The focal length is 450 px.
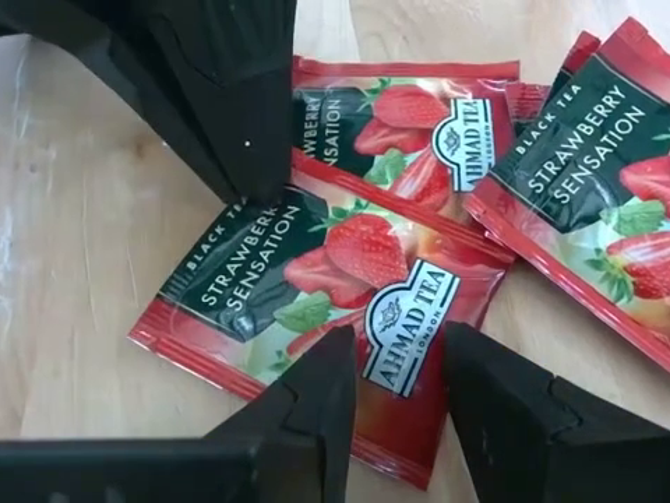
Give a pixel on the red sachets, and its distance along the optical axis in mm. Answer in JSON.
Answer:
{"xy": [320, 280], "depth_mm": 122}

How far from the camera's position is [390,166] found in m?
0.134

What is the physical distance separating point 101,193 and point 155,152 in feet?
0.065

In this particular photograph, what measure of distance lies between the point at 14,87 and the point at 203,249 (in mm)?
87

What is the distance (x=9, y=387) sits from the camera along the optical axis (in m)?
0.104

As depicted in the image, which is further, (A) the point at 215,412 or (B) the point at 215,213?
(B) the point at 215,213

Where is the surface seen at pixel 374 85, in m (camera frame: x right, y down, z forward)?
(0.013, -0.053, 0.144)

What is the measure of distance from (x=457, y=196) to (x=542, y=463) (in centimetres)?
8.2

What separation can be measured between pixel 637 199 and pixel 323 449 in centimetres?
9.8

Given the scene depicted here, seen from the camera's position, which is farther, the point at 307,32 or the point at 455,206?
the point at 307,32

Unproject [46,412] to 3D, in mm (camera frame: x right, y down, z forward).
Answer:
(-63, 35, 100)

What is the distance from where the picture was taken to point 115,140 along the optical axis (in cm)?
14.2

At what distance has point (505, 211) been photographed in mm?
117

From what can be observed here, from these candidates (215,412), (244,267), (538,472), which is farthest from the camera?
(244,267)

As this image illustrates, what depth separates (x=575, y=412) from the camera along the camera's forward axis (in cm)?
6.1

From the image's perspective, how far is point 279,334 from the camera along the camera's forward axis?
0.386ft

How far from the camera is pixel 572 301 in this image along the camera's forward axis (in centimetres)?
11.7

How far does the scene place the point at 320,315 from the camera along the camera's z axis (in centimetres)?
11.9
